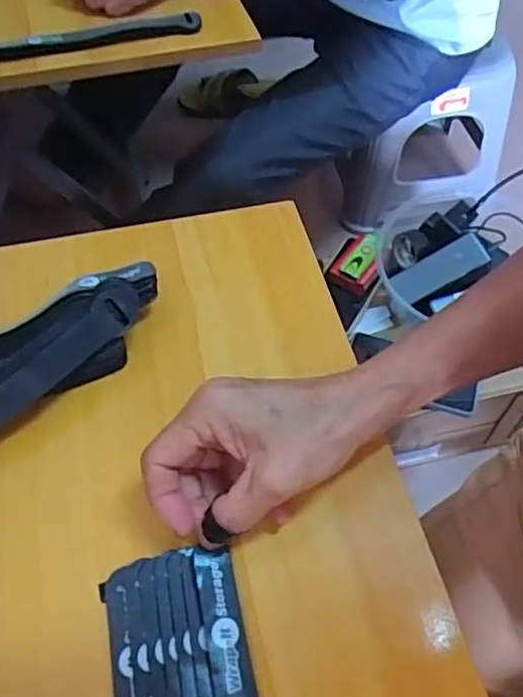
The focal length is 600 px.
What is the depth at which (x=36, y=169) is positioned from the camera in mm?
855

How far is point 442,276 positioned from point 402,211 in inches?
15.76

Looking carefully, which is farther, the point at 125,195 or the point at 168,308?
the point at 125,195

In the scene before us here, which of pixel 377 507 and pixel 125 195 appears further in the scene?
pixel 125 195

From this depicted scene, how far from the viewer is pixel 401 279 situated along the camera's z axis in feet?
2.477

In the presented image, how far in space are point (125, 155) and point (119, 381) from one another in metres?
0.868

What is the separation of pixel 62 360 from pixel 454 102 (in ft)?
2.710

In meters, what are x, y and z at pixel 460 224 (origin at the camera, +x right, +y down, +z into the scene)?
(0.257, -0.160, 0.754)

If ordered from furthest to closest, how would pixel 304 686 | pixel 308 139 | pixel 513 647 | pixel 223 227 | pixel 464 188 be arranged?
pixel 464 188, pixel 308 139, pixel 223 227, pixel 513 647, pixel 304 686

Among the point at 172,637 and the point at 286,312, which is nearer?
the point at 172,637

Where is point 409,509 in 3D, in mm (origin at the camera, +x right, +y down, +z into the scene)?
(80, 87, 323)

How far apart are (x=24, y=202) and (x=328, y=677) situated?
1050mm

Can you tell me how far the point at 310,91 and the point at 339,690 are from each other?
26.81 inches

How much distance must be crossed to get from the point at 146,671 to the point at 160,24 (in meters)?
0.557

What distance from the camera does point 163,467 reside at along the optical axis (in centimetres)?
28.9

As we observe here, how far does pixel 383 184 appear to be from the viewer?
1046 millimetres

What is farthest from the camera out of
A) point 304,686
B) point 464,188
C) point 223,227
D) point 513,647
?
point 464,188

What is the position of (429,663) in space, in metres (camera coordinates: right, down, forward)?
(0.080, 0.148, 0.285)

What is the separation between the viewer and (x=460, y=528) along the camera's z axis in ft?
1.356

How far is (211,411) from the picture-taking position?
0.283m

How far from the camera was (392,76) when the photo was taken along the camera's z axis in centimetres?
76.5

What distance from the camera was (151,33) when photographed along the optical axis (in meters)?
0.579

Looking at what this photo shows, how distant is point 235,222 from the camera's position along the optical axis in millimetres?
452
